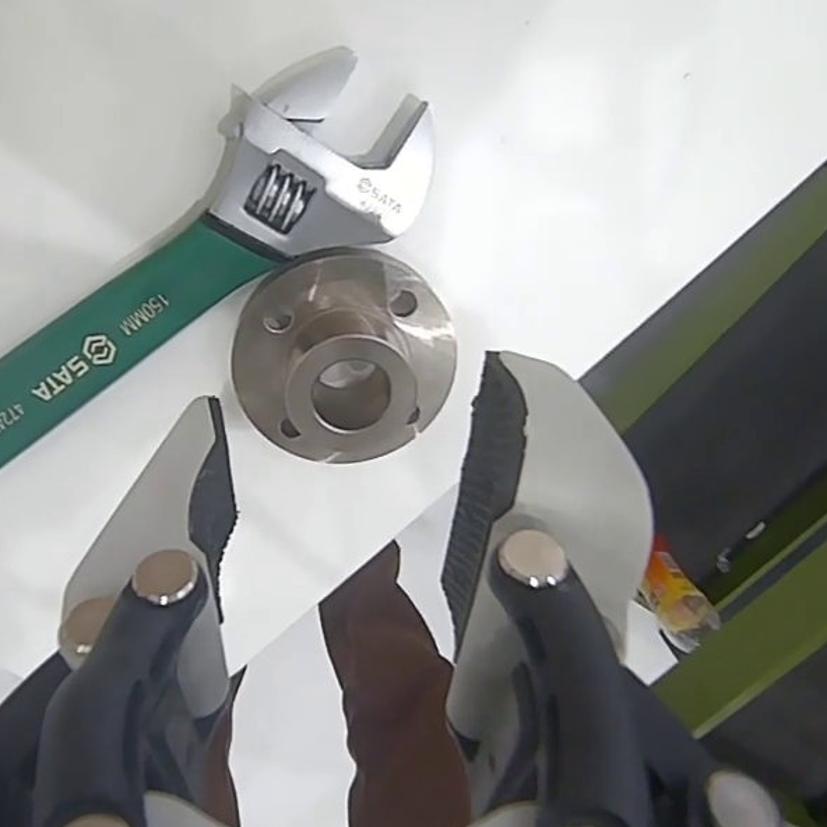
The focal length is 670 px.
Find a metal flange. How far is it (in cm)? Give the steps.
Location: (341, 351)
Opposite edges: (239, 400), (449, 316)
Size in pixels = √((449 − 239)² + (400 − 316)²) = 226 px
Actual size ≈ 5.4 cm
Depth = focal length × actual size ÷ size in pixels = 670 × 5.4 ÷ 226 = 16.0 cm
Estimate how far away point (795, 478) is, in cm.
85.2
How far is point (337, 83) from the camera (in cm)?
13.8
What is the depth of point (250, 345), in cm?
15.7
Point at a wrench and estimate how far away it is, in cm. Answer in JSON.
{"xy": [74, 362], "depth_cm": 15.7}
